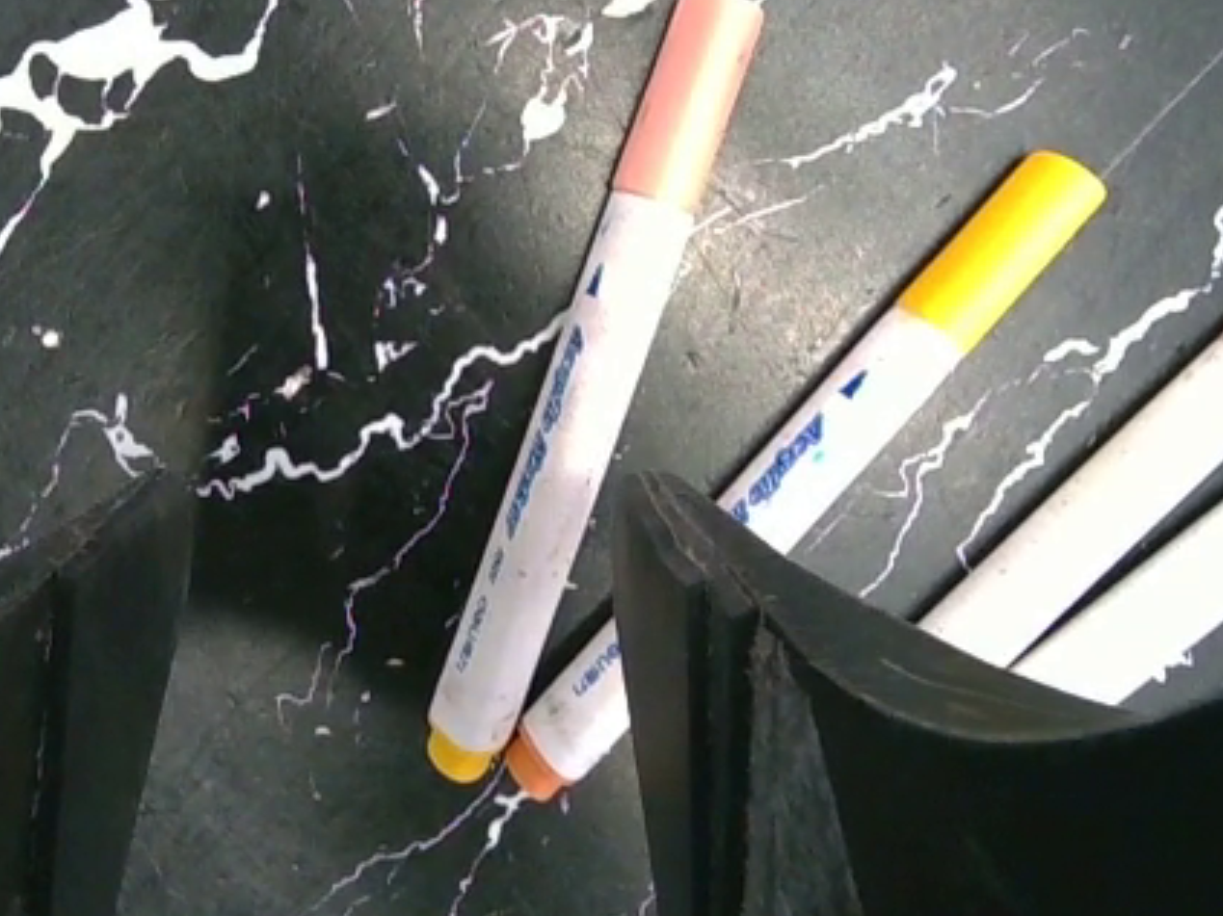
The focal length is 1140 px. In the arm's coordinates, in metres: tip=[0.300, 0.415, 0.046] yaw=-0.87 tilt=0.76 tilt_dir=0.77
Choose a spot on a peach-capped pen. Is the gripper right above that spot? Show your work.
Peach-capped pen: pixel (562, 498)
Where the gripper would land: (415, 451)
Offset right in the picture ≈ 0.022 m
Offset up in the picture ≈ -0.004 m
Picture right, in the arm's axes = (cos(yaw), sin(yaw)) = (cos(-0.87), sin(-0.87)) = (0.645, -0.764)
Picture up, in the arm's axes = (-sin(yaw), cos(yaw)) = (0.764, 0.645)
Move = offset right × picture right + offset up × picture up = 0.022 × (0.645, -0.764) + (-0.004) × (0.764, 0.645) = (0.011, -0.019) m
New position = tip + move = (0.300, 0.415) + (0.011, -0.019) = (0.311, 0.396) m
Length of the move = √(0.011² + (-0.019)²) = 0.022 m
Lined up (within 0.02 m)? 0.022 ≥ 0.02, so no
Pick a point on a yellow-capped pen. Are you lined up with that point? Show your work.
Yellow-capped pen: pixel (851, 440)
Where the gripper would land: (415, 451)
Offset right in the picture ≈ 0.064 m
Offset up in the picture ≈ 0.004 m
Picture right, in the arm's axes = (cos(yaw), sin(yaw)) = (cos(-0.87), sin(-0.87)) = (0.645, -0.764)
Picture up, in the arm's axes = (-sin(yaw), cos(yaw)) = (0.764, 0.645)
Move = offset right × picture right + offset up × picture up = 0.064 × (0.645, -0.764) + 0.004 × (0.764, 0.645) = (0.044, -0.046) m
New position = tip + move = (0.300, 0.415) + (0.044, -0.046) = (0.344, 0.369) m
Length of the move = √(0.044² + (-0.046)²) = 0.064 m
Lined up (within 0.02 m)? 0.064 ≥ 0.02, so no
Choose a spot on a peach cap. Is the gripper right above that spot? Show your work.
Peach cap: pixel (692, 88)
Where the gripper would land: (415, 451)
Offset right in the picture ≈ 0.039 m
Offset up in the picture ≈ 0.054 m
Picture right, in the arm's axes = (cos(yaw), sin(yaw)) = (cos(-0.87), sin(-0.87)) = (0.645, -0.764)
Picture up, in the arm's axes = (-sin(yaw), cos(yaw)) = (0.764, 0.645)
Move = offset right × picture right + offset up × picture up = 0.039 × (0.645, -0.764) + 0.054 × (0.764, 0.645) = (0.066, 0.005) m
New position = tip + move = (0.300, 0.415) + (0.066, 0.005) = (0.366, 0.420) m
Length of the move = √(0.066² + 0.005²) = 0.066 m
Lined up (within 0.02 m)? 0.066 ≥ 0.02, so no
